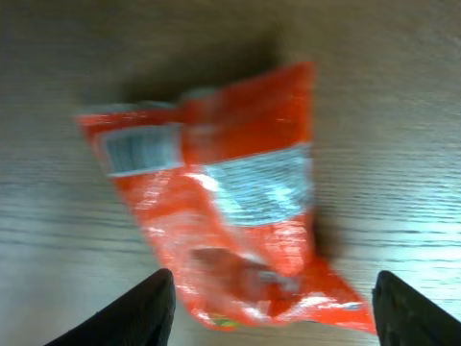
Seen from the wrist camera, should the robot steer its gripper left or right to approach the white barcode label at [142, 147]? Left
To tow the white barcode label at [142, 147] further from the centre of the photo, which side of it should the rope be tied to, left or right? Left
